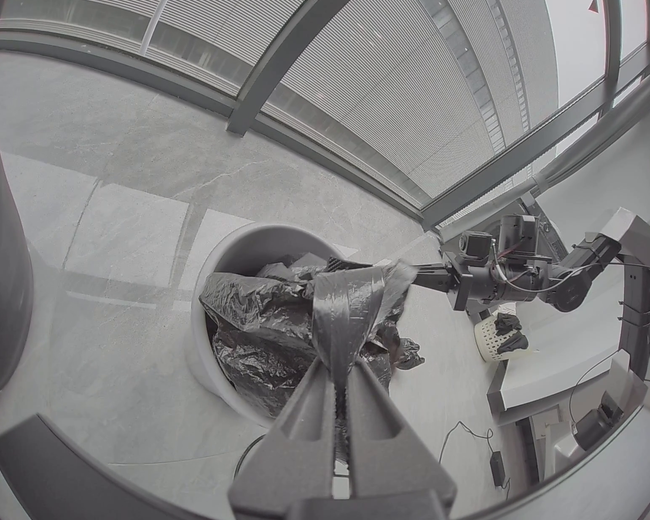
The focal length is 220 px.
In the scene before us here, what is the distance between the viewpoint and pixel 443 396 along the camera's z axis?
71.1 centimetres

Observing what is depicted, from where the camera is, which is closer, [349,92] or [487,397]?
[349,92]

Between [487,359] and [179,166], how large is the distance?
194.6 centimetres

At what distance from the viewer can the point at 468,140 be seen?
0.966 metres

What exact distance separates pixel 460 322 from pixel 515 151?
114.2 centimetres

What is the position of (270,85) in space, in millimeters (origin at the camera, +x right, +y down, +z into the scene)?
(-172, -514, 527)

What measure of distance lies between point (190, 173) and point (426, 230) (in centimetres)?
156.7

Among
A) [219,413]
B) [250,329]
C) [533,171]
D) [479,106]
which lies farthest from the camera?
[533,171]

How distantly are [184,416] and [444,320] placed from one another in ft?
3.742

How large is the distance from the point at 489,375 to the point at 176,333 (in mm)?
1799

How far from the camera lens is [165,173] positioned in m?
0.427

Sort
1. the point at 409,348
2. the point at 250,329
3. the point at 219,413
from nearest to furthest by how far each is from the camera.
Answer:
the point at 250,329 → the point at 219,413 → the point at 409,348

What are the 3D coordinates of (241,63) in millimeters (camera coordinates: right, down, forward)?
(-286, -632, 527)

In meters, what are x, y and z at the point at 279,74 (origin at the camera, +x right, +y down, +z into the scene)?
(-0.141, -0.534, 0.500)

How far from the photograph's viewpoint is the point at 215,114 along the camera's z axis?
618 mm

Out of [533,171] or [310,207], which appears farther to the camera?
[533,171]

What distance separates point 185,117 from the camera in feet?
1.725

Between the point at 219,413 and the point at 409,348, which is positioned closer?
the point at 219,413

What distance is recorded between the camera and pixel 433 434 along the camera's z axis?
574 mm

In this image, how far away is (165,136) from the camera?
18.01 inches

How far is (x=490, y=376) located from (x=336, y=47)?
205.9cm

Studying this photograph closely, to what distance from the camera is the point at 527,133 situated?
88.9cm

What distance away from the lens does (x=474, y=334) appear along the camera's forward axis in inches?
52.35
